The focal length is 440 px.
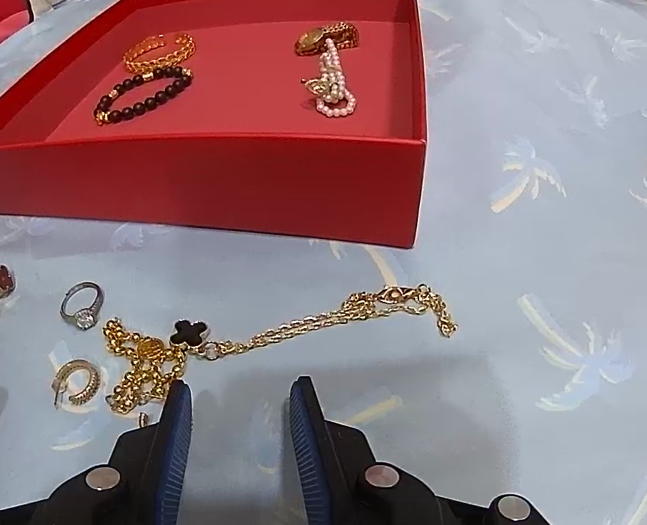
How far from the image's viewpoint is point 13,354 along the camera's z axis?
0.475 feet

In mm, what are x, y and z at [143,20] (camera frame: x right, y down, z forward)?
(-150, -221, 329)

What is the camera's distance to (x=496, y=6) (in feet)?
0.983

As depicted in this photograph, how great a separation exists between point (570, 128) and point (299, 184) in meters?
0.173

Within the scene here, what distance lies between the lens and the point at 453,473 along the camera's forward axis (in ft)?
0.377

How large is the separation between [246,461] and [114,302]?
3.35 inches

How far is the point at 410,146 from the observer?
13.3cm

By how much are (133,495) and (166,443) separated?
18mm

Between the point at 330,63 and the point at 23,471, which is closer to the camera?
the point at 23,471

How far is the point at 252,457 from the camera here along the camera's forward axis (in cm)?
12.1

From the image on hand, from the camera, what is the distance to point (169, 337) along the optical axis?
0.146 metres

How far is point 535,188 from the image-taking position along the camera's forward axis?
18.9cm

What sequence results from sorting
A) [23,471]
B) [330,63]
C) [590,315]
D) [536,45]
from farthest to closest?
[536,45]
[330,63]
[590,315]
[23,471]

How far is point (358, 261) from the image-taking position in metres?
0.167

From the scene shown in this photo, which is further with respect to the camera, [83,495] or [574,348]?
[574,348]

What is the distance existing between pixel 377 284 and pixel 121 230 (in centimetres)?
11.6

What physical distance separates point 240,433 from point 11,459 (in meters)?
0.086

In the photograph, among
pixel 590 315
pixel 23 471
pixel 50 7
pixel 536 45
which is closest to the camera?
pixel 23 471

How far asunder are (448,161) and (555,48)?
0.568 ft

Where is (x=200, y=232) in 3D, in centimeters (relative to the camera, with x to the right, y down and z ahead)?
(-5.2, -1.3, 18.2)

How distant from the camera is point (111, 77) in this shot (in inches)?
11.70

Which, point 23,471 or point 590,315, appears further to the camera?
point 590,315

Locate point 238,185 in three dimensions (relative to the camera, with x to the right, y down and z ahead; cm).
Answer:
(-3.0, -2.9, 15.8)
